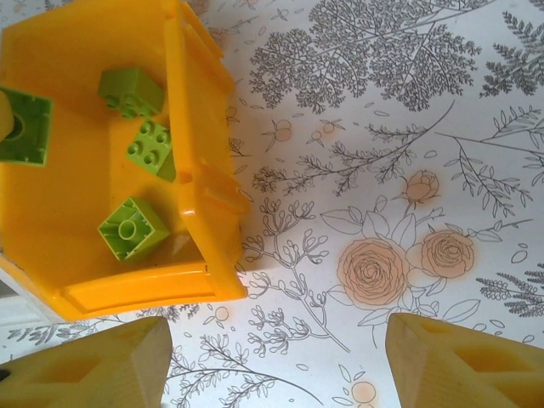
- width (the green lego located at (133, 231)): 1.4 in
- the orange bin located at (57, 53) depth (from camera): 8.1 in
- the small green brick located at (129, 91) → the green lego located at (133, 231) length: 3.7 in
